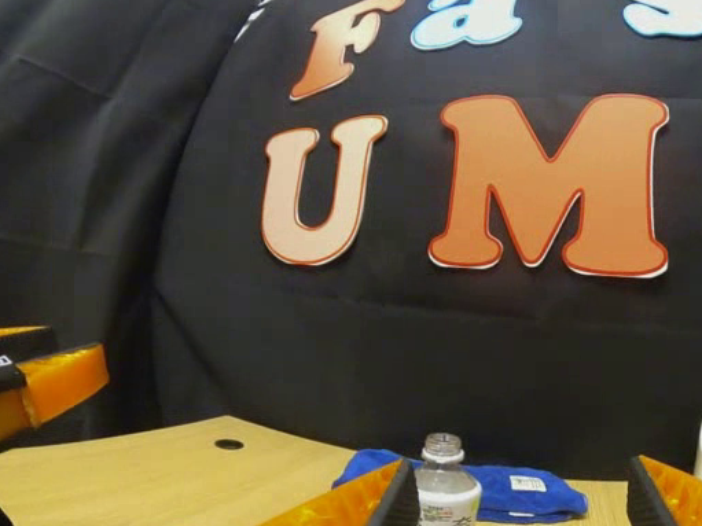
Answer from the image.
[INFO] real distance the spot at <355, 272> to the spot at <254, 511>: 49.0 centimetres
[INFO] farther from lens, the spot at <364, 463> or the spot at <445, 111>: The spot at <445, 111>
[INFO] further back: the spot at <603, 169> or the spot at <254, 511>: The spot at <603, 169>
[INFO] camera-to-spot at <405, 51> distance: 86.2 centimetres
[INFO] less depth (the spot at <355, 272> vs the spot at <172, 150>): The spot at <355, 272>
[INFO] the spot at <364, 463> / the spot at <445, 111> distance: 70.3 centimetres
